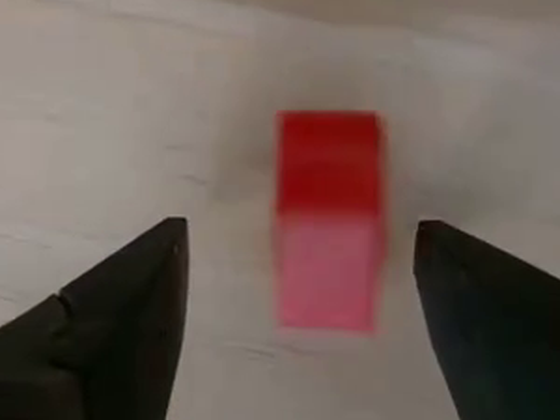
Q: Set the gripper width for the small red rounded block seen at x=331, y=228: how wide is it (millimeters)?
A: About 16 mm.
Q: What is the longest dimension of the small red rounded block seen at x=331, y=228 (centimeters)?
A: Roughly 3.4 cm at its longest.
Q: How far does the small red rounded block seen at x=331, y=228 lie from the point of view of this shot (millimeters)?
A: The depth is 90 mm.
